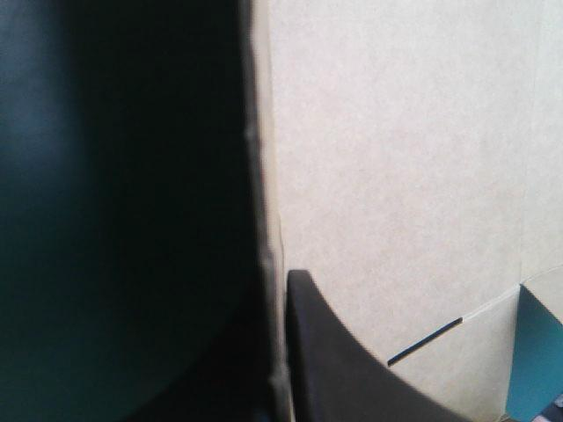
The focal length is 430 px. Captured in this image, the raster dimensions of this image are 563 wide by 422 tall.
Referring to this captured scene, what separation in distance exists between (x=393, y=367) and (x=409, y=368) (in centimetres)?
1.4

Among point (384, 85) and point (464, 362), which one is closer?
point (384, 85)

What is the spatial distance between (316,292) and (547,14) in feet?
0.684

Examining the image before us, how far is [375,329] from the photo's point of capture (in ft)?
0.684

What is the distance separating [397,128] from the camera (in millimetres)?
187

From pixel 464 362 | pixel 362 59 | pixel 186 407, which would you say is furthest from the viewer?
pixel 464 362

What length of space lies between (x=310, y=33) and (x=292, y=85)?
0.018 metres

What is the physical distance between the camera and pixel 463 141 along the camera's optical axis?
212mm

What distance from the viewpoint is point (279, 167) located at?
0.515ft

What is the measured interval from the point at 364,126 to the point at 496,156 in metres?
0.094

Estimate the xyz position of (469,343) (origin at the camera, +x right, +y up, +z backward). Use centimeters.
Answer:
(11.1, -9.0, -25.6)

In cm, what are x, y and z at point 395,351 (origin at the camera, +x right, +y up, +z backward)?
(5.9, -8.1, -21.9)

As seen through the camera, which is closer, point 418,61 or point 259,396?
point 259,396

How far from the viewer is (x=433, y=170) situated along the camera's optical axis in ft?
0.670

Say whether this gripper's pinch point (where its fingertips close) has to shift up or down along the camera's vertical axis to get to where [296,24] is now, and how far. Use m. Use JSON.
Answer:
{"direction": "up", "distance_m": 0.087}

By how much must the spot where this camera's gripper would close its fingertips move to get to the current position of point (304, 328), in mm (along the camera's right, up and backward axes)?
(4, 4, 34)

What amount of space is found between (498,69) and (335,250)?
0.120 meters

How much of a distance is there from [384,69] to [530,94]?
0.348 feet

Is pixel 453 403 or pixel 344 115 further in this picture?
pixel 453 403

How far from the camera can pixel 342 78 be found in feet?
0.543

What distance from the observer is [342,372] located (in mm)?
71

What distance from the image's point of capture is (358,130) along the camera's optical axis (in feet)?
0.578

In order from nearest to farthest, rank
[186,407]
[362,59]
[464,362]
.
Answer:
[186,407] → [362,59] → [464,362]

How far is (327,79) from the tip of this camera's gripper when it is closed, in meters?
0.086

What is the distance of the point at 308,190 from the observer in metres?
0.169

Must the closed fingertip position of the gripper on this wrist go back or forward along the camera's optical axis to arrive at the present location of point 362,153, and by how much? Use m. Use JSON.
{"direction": "forward", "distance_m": 0.059}

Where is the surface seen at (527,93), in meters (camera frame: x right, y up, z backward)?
(0.130, 0.050, -0.229)
